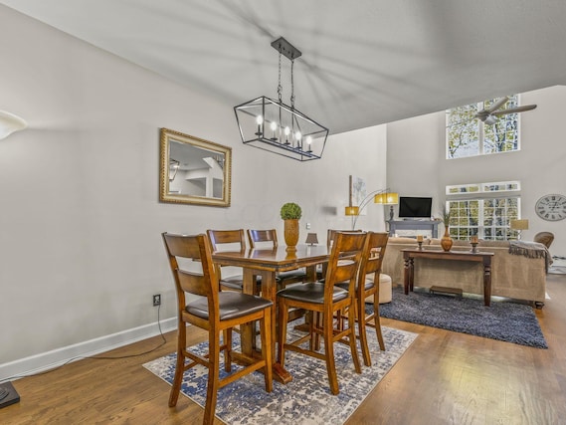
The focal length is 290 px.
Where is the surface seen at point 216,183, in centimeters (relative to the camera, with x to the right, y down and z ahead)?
(-74, -32, 329)

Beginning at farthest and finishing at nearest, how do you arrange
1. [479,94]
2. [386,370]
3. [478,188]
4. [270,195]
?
[478,188] > [270,195] > [479,94] > [386,370]

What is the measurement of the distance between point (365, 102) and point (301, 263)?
2.41 m

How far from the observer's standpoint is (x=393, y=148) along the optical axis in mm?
9020

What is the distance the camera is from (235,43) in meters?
2.32

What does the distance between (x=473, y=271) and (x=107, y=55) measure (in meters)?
4.82

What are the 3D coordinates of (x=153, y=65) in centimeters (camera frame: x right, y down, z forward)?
(-116, -132, 265)

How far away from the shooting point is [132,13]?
6.57 ft

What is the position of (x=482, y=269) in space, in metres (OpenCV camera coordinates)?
(2.70, 0.77, 3.93)

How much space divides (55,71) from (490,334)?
13.7 feet

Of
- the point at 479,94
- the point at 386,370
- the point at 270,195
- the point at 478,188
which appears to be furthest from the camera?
the point at 478,188

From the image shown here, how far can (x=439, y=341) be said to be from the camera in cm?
254

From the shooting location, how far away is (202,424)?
148cm

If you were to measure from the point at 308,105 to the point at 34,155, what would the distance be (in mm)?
2651

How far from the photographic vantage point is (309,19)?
2.02 m

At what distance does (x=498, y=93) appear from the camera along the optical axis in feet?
9.91

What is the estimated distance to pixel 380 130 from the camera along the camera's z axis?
329 inches

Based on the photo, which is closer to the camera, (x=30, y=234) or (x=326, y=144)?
(x=30, y=234)

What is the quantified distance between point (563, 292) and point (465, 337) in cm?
329

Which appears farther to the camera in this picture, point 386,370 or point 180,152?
point 180,152

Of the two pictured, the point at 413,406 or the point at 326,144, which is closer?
the point at 413,406

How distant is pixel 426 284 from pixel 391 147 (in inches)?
229

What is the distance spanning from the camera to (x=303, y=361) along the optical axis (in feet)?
7.04
